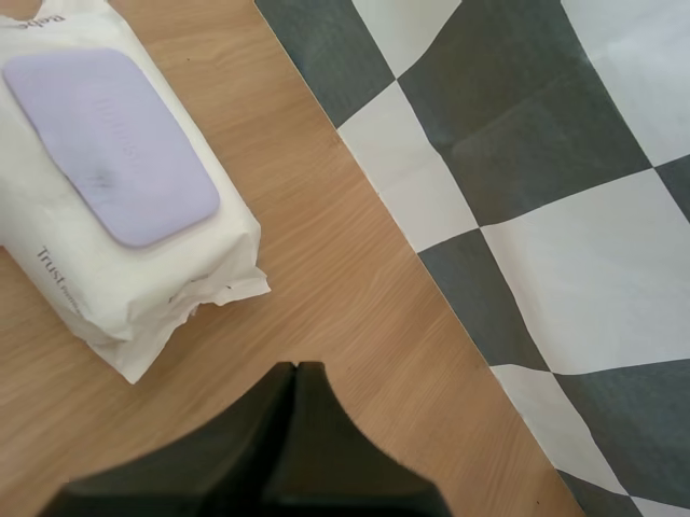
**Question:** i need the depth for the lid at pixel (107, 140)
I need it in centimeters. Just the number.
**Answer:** 21.4

